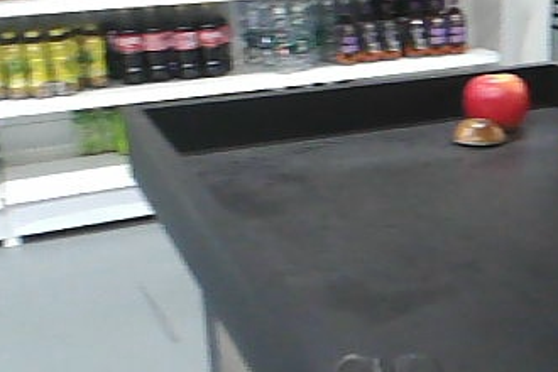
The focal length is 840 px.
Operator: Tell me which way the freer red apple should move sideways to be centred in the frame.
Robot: left
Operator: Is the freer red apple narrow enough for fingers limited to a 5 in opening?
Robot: yes
